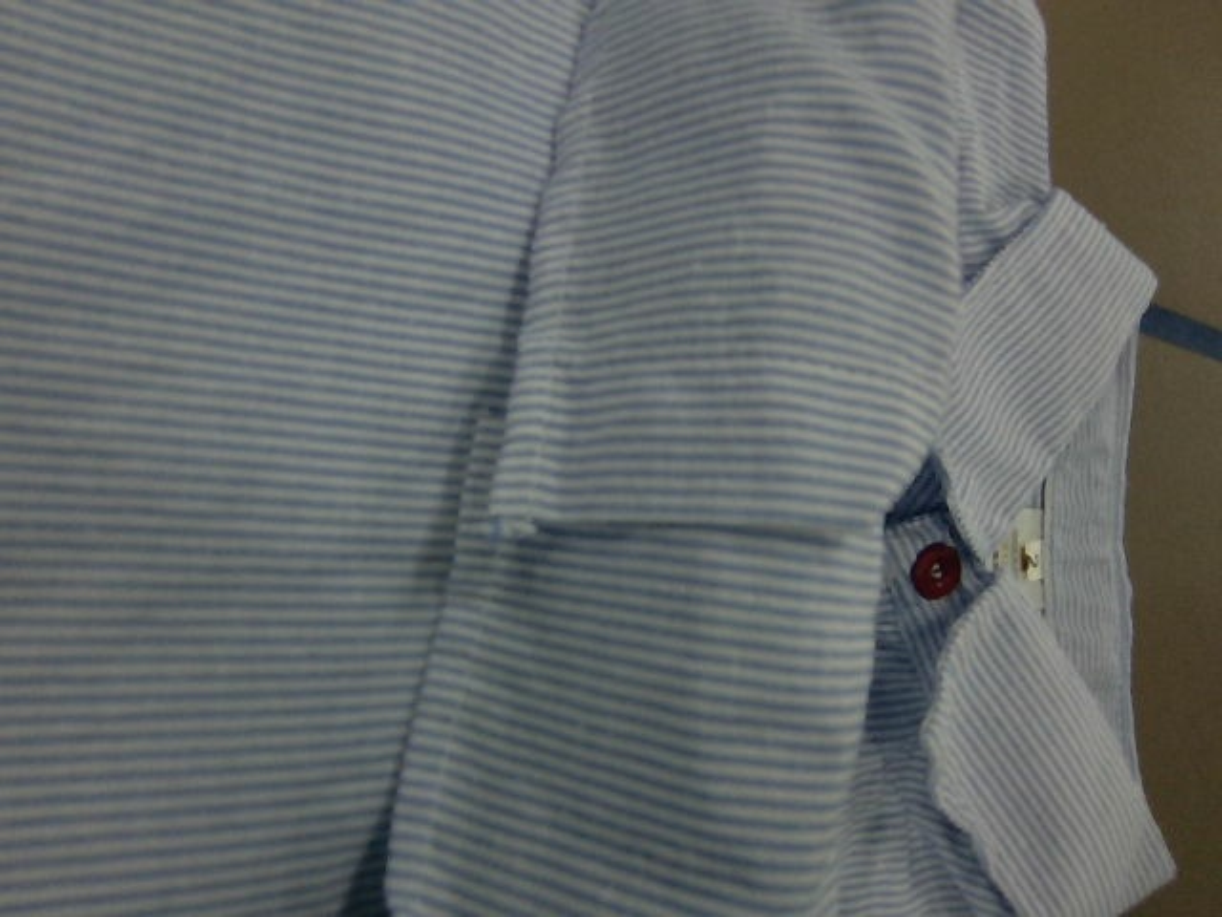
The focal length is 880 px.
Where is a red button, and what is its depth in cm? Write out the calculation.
Position in the image: (936, 572)
Opposite edges: (936, 543), (936, 598)
Size in the image = 598 - 543 = 55 px
Physical size ~ 1.3 cm
Depth = focal length * physical size / size in the image = 880 * 1.3 / 55 = 20.8 cm
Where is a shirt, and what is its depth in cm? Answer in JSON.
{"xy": [489, 371], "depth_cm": 15.4}
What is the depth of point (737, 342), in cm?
14.1
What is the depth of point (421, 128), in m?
0.146
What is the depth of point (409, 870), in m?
0.140
